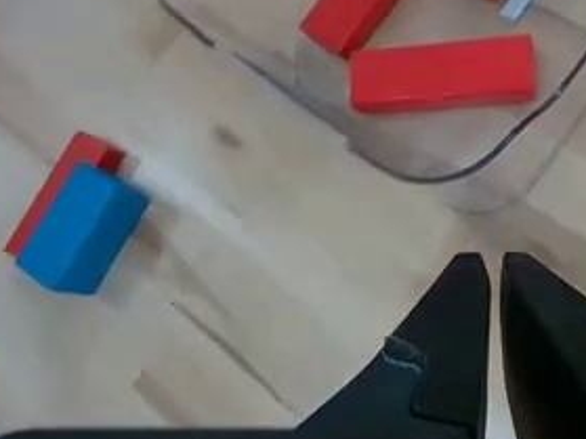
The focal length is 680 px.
Operator: Is the surface at (368, 244) nearer the camera than the surface at (515, 351) is?
Robot: No.
Operator: Please tell me the depth of the surface at (446, 341) as seen from the camera. [meters] Reply in plain English.
Robot: The surface at (446, 341) has a depth from the camera of 0.074 m.
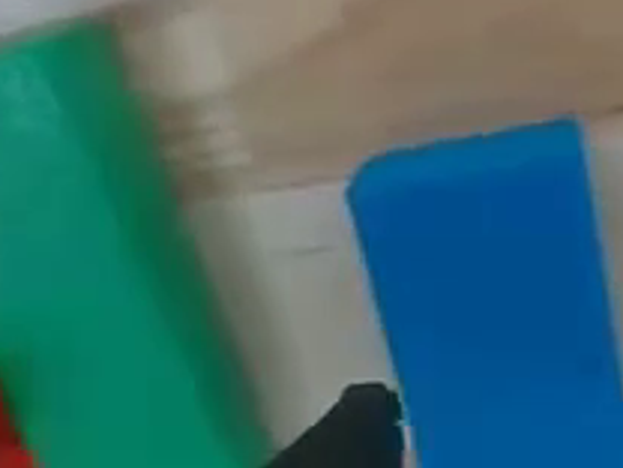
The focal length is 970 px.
Operator: Please tell me the depth of the surface at (253, 19) as seen from the camera. [meters] Reply in plain English.
Robot: The surface at (253, 19) has a depth from the camera of 0.128 m.
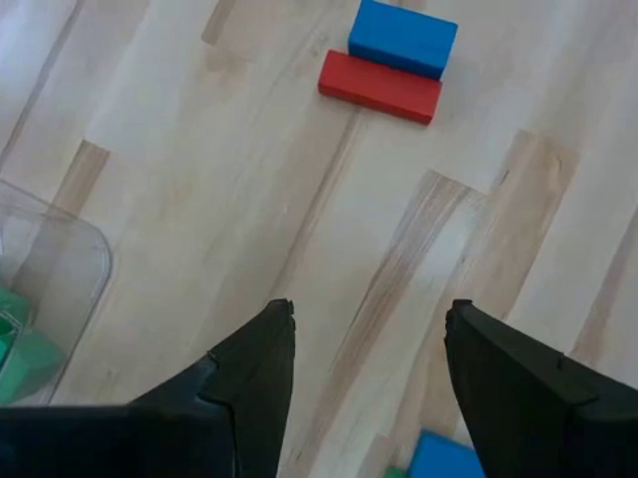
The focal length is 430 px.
Operator: Please tell me the depth of the surface at (88, 71) as seen from the camera. [meters] Reply in plain English.
Robot: The surface at (88, 71) has a depth from the camera of 0.303 m.
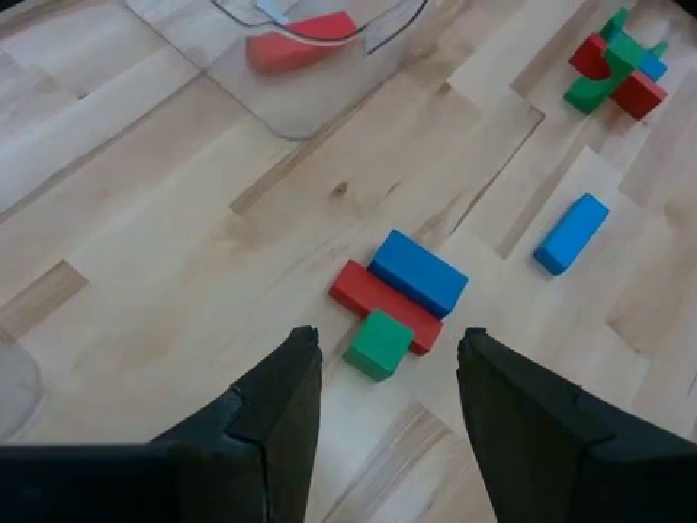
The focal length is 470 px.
Operator: Please tell me the depth of the surface at (135, 420) as seen from the camera. [meters] Reply in plain English.
Robot: The surface at (135, 420) has a depth from the camera of 0.260 m.
